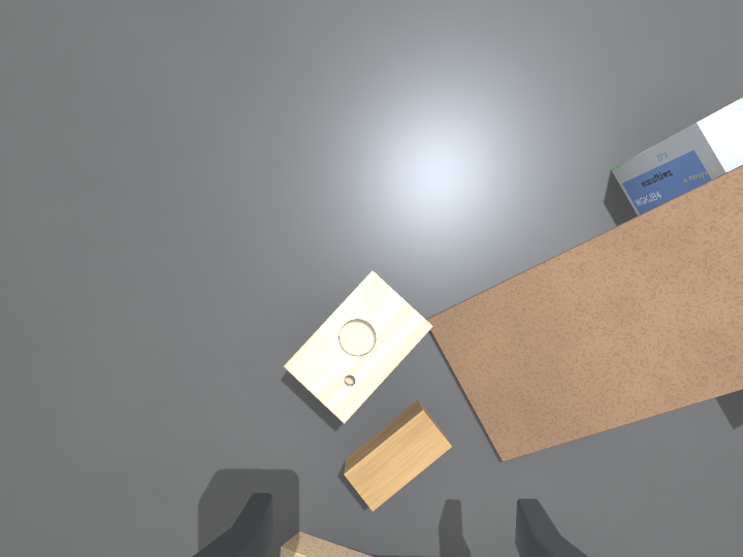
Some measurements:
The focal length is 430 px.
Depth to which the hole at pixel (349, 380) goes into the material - 0.6 cm
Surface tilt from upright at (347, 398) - 90 degrees
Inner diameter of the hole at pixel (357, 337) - 1.8 cm
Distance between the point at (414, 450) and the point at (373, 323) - 6.7 cm
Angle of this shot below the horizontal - 87 degrees
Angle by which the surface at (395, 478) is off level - 0 degrees
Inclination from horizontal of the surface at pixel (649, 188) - 90 degrees
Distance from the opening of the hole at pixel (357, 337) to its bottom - 0.5 cm
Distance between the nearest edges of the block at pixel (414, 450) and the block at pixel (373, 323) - 2.1 cm
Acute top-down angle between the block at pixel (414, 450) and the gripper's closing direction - 38 degrees
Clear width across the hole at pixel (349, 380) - 0.5 cm
